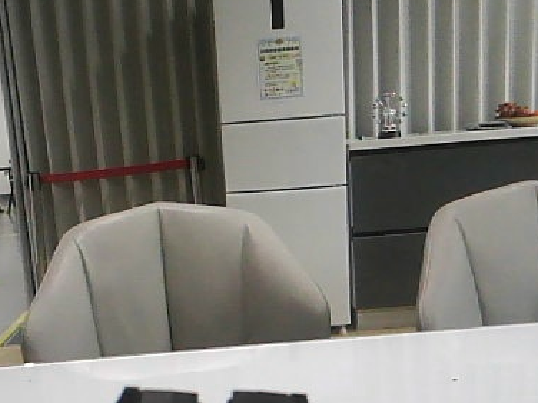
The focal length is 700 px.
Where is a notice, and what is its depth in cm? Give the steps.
Location: (279, 52)
Edges: (279, 37), (282, 97)
Apparent span = √((282 − 279)² + (97 − 37)²) = 60 px
Actual span ≈ 26.3 cm
Distance = focal length × actual span / apparent span = 700 × 26.3 / 60 = 306.8 cm
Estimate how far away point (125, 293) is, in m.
1.190
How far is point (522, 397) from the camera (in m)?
0.701
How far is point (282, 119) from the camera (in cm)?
328.5
